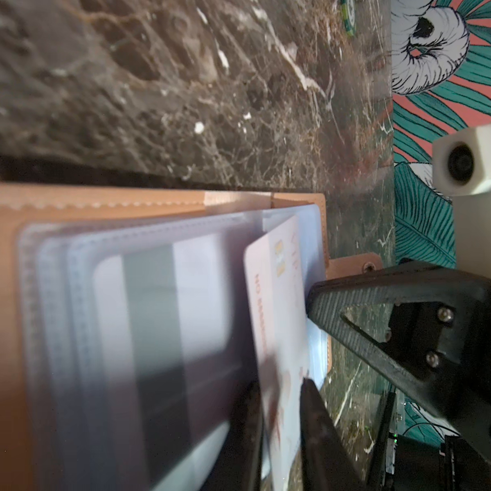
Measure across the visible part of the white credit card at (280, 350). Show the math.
Real span ≈ 8.9 cm
Opposite edges: (270, 230), (290, 467)
Span in the image = √((290 − 270)² + (467 − 230)²) = 238 px
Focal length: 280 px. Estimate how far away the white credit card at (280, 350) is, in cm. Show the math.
Distance = focal length × real span / span in the image = 280 × 8.9 / 238 = 10.5 cm
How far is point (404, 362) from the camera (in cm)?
14.4
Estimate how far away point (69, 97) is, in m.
0.056
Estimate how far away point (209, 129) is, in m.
0.091
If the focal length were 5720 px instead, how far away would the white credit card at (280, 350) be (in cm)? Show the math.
Distance = focal length × real span / span in the image = 5720 × 8.9 / 238 = 213.9 cm
